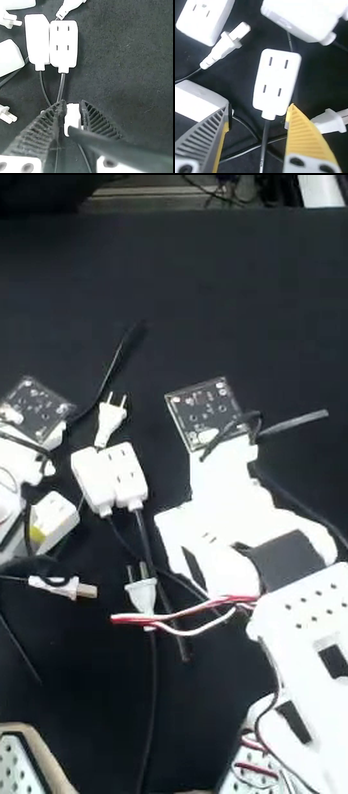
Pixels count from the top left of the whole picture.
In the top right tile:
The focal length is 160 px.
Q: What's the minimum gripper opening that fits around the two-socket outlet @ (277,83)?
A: 3.0 cm
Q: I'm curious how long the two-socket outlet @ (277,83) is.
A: 5.7 cm
